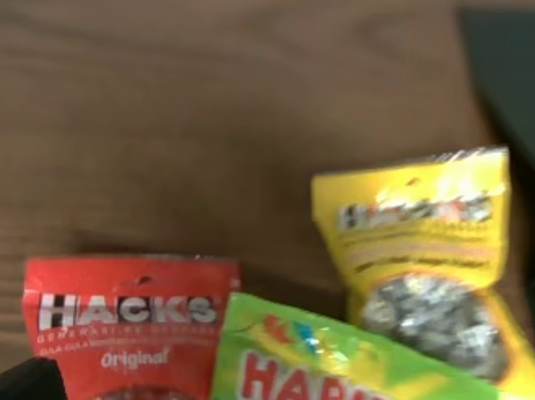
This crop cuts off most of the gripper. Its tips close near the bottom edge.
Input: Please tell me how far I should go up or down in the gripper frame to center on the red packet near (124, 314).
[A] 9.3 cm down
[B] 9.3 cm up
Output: A
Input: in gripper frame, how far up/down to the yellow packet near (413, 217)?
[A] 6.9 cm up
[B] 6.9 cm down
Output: B
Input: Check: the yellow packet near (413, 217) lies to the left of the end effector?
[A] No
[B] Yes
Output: A
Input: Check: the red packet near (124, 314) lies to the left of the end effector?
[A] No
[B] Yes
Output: B
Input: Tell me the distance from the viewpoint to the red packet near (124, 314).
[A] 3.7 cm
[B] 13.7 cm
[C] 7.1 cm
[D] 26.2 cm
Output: D
